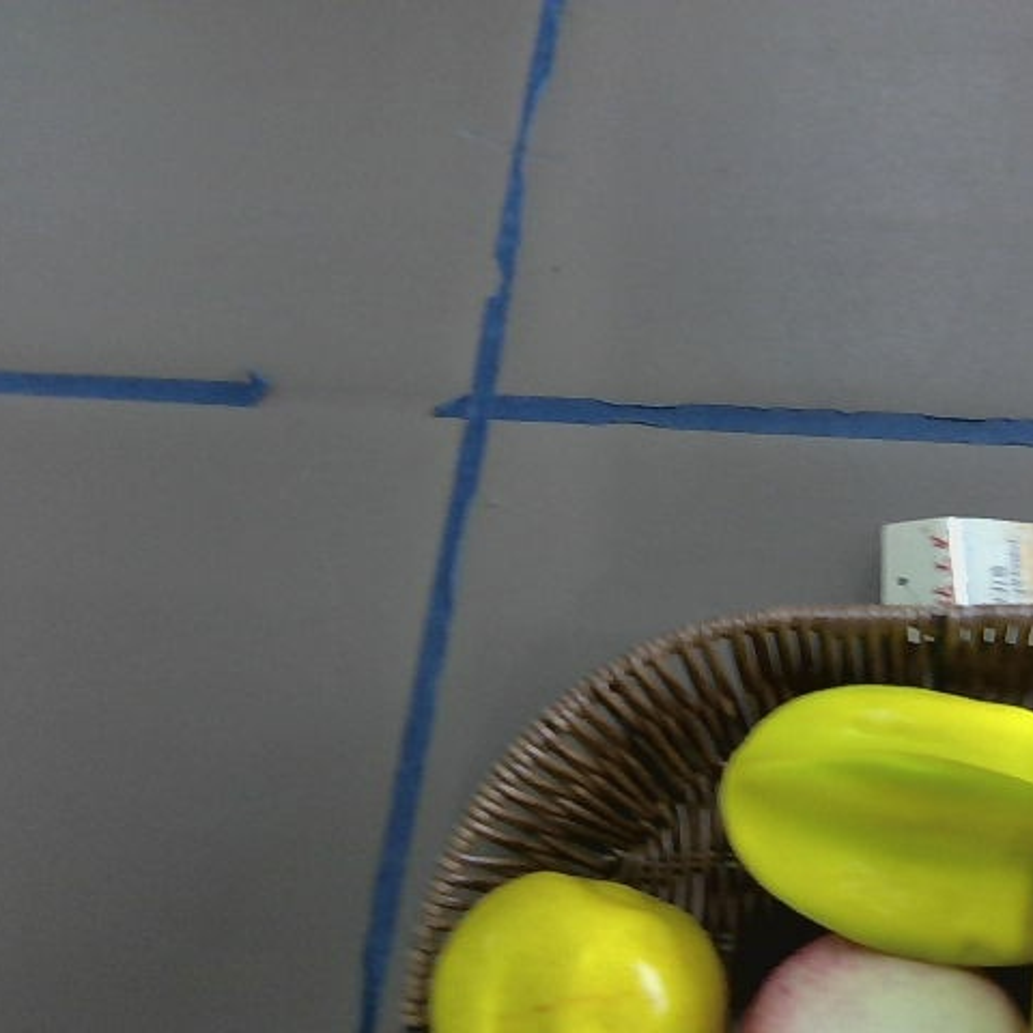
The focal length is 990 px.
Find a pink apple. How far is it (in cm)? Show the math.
Location: (836, 988)
Edges: (765, 983), (991, 983)
Apparent size = 991 − 765 = 226 px
True size ≈ 4.9 cm
Distance = focal length × true size ÷ apparent size = 990 × 4.9 ÷ 226 = 21.5 cm
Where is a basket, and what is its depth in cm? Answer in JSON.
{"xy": [605, 790], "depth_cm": 28.2}
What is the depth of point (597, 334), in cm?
36.6
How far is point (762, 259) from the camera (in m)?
0.366
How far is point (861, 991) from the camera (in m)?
0.208
